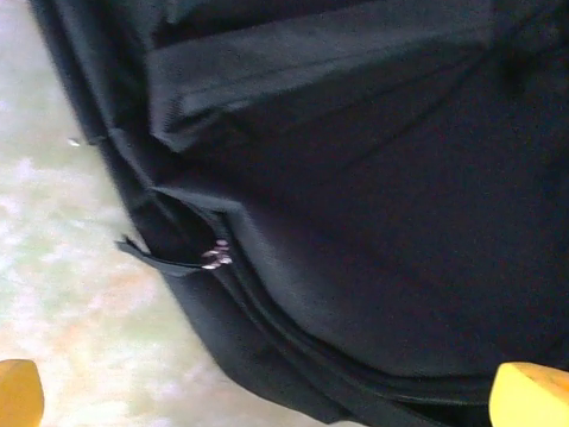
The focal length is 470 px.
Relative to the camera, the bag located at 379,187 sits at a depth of 11 inches.
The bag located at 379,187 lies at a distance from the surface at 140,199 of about 5 inches.
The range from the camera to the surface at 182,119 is 9 inches.
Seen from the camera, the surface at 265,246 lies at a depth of 8 inches.
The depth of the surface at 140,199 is 9 inches.
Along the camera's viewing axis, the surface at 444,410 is 8 inches out.
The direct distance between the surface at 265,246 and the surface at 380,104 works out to 5 inches.
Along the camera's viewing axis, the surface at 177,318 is 10 inches out.
